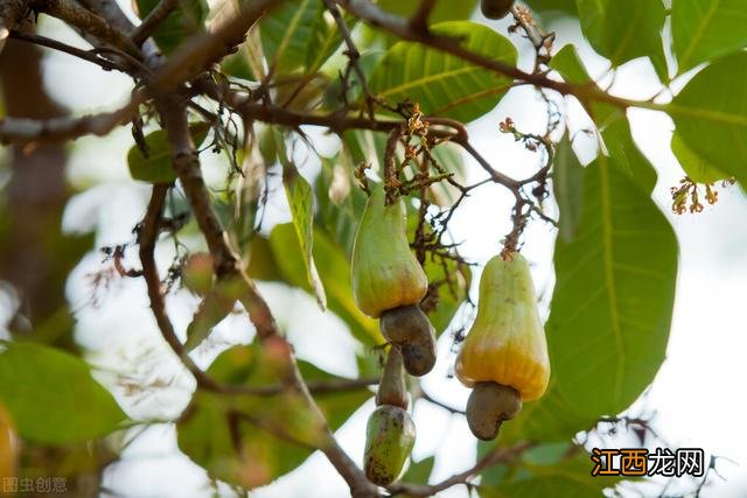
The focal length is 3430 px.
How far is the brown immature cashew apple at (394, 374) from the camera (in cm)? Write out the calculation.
Edges: (394, 347), (384, 405)
True span ≈ 2.9 cm
Apparent span = √((394 - 384)² + (405 - 347)²) = 59 px
Distance from the camera = focal length · true span / apparent span = 3430 · 2.9 / 59 = 168.6 cm
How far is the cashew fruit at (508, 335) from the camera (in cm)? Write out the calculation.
Edges: (522, 255), (522, 400)
True span ≈ 7.0 cm
Apparent span = 400 - 255 = 145 px
Distance from the camera = focal length · true span / apparent span = 3430 · 7.0 / 145 = 165.6 cm
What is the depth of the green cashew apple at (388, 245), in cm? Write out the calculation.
Edges: (374, 183), (414, 304)
True span ≈ 6.1 cm
Apparent span = √((414 - 374)² + (304 - 183)²) = 127 px
Distance from the camera = focal length · true span / apparent span = 3430 · 6.1 / 127 = 164.7 cm
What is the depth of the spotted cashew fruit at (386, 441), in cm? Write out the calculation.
Edges: (393, 405), (385, 486)
True span ≈ 3.9 cm
Apparent span = √((393 - 385)² + (486 - 405)²) = 81 px
Distance from the camera = focal length · true span / apparent span = 3430 · 3.9 / 81 = 165.1 cm
